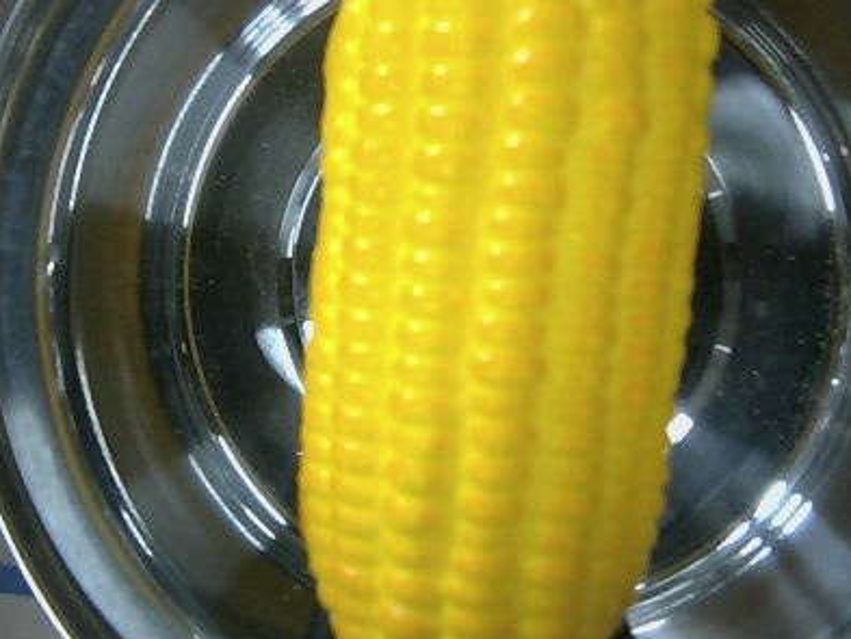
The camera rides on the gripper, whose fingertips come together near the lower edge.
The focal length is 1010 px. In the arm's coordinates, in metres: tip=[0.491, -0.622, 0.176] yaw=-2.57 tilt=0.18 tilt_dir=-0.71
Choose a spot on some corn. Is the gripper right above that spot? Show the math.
Corn: at (520, 48)
Going straight down, the gripper lands at: (458, 625)
Gap right in the image ~ 0.009 m
Gap up in the image ~ 0.080 m
Image right, in the arm's axes = (cos(yaw), sin(yaw)) = (cos(-2.57), sin(-2.57)) = (-0.841, -0.541)
Image up, in the arm's axes = (-sin(yaw), cos(yaw)) = (0.541, -0.841)
Move = gap right * image right + gap up * image up = 0.009 * (-0.841, -0.541) + 0.080 * (0.541, -0.841) = (0.036, -0.072) m
Target = tip + move = (0.491, -0.622) + (0.036, -0.072) = (0.527, -0.694) m
Distance to move = sqrt(0.036**2 + (-0.072)**2) = 0.080 m
Lined up (within 0.02 m)? 0.080 >= 0.02, so no
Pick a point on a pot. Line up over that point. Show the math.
Pot: at (126, 237)
Going straight down, the gripper lands at: (458, 625)
Gap right in the image ~ -0.079 m
Gap up in the image ~ 0.072 m
Image right, in the arm's axes = (cos(yaw), sin(yaw)) = (cos(-2.57), sin(-2.57)) = (-0.841, -0.541)
Image up, in the arm's axes = (-sin(yaw), cos(yaw)) = (0.541, -0.841)
Move = gap right * image right + gap up * image up = -0.079 * (-0.841, -0.541) + 0.072 * (0.541, -0.841) = (0.105, -0.018) m
Target = tip + move = (0.491, -0.622) + (0.105, -0.018) = (0.596, -0.640) m
Distance to move = sqrt(0.105**2 + (-0.018)**2) = 0.107 m
Lined up already (within 0.02 m)? 0.107 >= 0.02, so no
